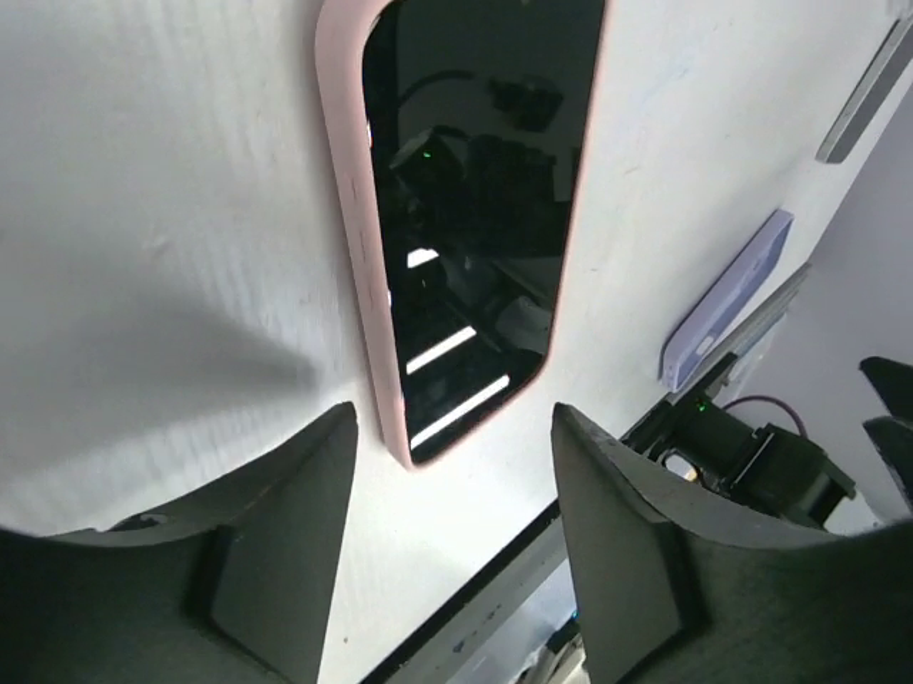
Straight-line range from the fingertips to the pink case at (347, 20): 4 in.
